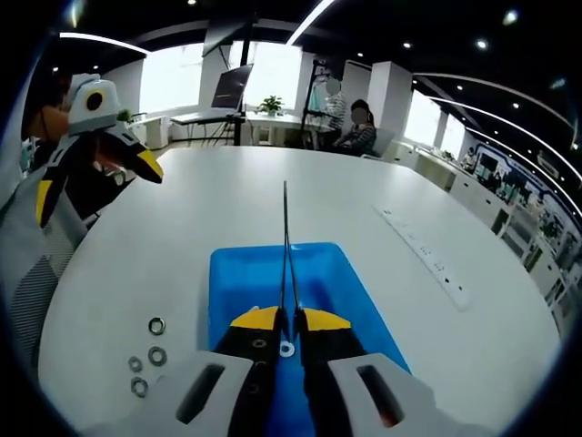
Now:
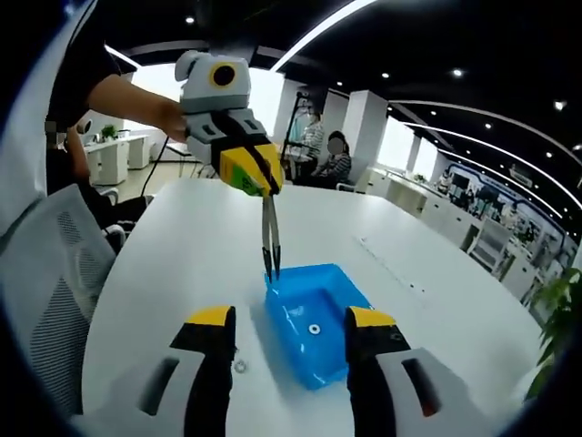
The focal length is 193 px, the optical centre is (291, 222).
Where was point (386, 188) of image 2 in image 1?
[413, 162]
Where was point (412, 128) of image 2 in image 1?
[438, 104]
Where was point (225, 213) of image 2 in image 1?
[215, 179]
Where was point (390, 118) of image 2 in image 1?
[416, 92]
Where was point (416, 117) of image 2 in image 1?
[443, 92]
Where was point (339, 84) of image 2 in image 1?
[360, 55]
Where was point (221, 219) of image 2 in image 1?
[207, 187]
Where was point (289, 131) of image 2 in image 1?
[308, 100]
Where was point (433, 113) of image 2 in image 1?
[459, 88]
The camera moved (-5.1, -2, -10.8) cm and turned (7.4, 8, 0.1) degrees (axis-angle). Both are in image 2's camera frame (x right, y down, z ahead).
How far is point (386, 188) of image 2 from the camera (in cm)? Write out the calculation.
Same point in image 1: (413, 162)
Lens distortion: too large to triangulate
Depth by eye ≈ 289.0 cm
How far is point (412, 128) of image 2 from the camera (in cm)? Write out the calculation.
Same point in image 1: (438, 104)
Lens distortion: too large to triangulate
Depth by eye ≈ 465.6 cm
